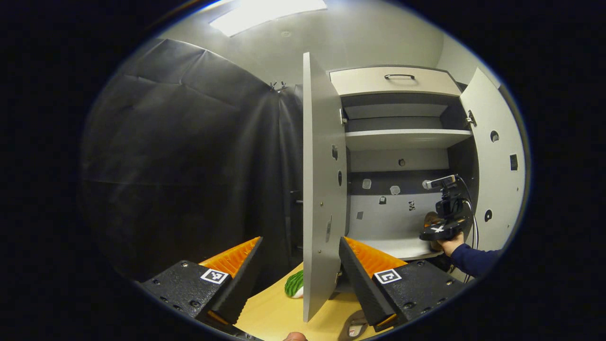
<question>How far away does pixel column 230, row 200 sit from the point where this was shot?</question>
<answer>23.2 in</answer>
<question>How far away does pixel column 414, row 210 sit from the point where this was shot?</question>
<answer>19.8 in</answer>
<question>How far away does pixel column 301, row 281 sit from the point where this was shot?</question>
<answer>23.4 in</answer>
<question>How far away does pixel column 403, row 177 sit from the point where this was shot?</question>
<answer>20.7 in</answer>
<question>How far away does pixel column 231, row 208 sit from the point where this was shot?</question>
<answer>23.2 in</answer>
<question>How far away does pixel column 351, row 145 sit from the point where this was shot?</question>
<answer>21.5 in</answer>
